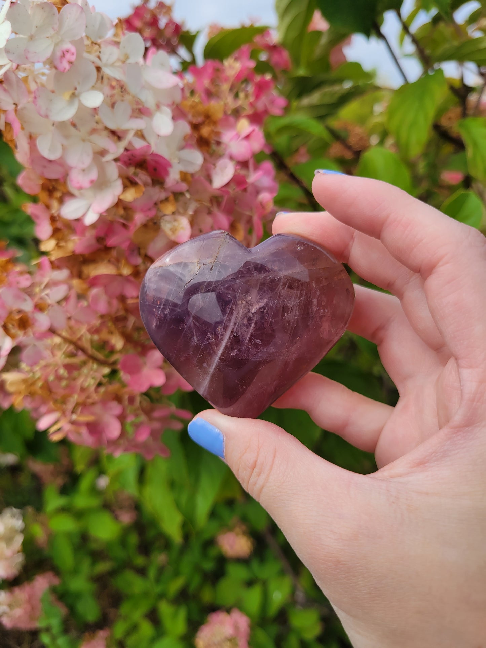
### Any idea how wide the purple crystal heart at <245, 314> is? Use a full sentence.
In reality, the purple crystal heart at <245, 314> is 2.6 in wide.

### The purple crystal heart at <245, 314> — depth? Use a full sentence.
From the lens, the purple crystal heart at <245, 314> is about 6.4 in away.

